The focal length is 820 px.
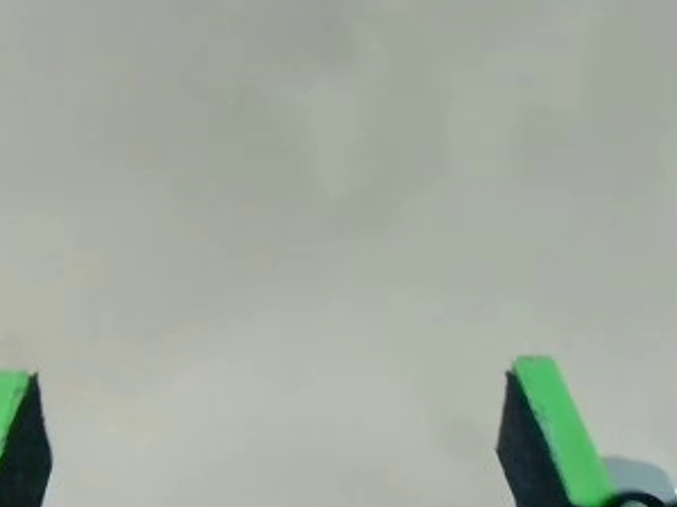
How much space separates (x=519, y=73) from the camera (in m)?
0.30

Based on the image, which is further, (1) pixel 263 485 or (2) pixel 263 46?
(1) pixel 263 485

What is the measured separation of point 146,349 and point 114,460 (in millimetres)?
57

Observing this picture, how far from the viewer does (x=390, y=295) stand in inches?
12.84

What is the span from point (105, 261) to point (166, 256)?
25mm

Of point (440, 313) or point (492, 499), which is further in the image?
point (492, 499)

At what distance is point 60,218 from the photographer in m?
0.32

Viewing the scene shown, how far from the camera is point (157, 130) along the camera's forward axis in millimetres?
306

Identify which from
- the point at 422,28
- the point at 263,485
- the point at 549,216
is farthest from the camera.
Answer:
the point at 263,485

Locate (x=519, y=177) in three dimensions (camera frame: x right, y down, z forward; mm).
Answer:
(71, -29, 315)

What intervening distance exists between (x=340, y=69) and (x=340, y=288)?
0.281ft

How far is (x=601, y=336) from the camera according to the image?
0.33m

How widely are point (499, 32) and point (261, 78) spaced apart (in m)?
0.09

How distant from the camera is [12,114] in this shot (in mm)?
303

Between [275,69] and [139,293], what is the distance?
10.5cm

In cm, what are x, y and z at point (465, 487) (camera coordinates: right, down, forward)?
(5.6, 10.4, 35.1)

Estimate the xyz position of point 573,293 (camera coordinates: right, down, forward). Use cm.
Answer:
(9.6, 1.7, 32.8)

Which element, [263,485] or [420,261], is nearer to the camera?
[420,261]

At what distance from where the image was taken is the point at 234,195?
1.030ft

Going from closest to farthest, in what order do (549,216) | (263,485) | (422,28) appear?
1. (422,28)
2. (549,216)
3. (263,485)

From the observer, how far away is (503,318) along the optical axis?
33.0 cm

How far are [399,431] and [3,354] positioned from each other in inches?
6.73

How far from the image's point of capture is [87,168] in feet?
1.02
